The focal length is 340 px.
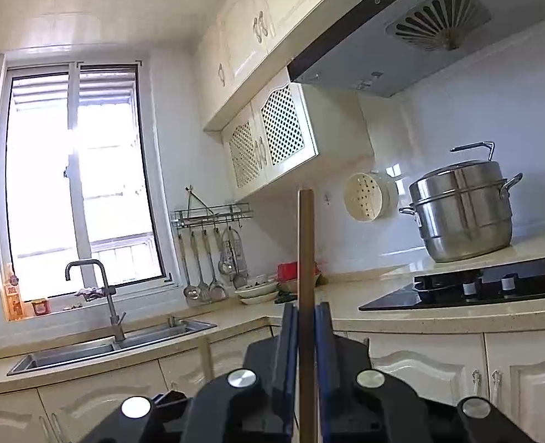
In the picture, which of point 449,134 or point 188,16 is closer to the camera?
point 449,134

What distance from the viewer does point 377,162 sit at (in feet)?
4.727

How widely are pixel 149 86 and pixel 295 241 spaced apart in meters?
1.270

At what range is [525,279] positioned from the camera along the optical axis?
0.623m

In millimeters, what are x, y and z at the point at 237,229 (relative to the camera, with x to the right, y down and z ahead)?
(-193, 44, 1855)

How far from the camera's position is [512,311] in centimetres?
51.0

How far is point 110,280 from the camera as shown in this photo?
5.170 feet

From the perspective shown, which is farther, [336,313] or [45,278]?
[45,278]

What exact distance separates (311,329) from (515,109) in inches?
45.88

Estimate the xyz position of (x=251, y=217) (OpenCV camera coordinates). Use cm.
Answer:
(-11.8, -2.2, 191.4)

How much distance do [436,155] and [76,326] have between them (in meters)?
1.697

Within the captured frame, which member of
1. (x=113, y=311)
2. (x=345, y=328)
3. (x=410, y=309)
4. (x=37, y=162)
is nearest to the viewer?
(x=410, y=309)

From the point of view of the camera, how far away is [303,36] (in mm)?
1158

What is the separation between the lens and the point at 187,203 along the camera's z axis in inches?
68.71

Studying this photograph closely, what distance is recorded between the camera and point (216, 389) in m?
0.076

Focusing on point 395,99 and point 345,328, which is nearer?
point 345,328

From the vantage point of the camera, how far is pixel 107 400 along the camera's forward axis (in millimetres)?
855

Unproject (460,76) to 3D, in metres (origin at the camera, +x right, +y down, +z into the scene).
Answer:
(0.672, -0.537, 1.026)

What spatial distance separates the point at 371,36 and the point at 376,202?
0.758 m

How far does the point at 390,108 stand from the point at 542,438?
1.301 m

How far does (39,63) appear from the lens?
1.523 meters

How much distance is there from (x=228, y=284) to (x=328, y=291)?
547mm

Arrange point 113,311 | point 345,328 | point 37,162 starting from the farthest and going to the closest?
point 37,162
point 113,311
point 345,328
